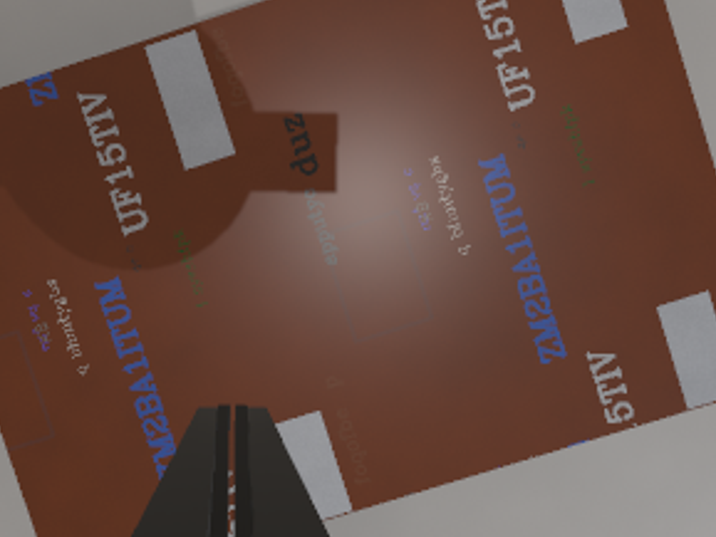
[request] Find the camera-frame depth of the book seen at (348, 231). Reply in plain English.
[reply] Roughly 28.7 centimeters from the viewpoint.
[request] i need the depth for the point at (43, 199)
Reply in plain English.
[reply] Roughly 27.7 centimeters.
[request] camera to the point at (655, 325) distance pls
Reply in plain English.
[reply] Somewhere near 30.1 centimeters.
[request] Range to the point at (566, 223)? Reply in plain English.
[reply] Around 29.3 centimeters.
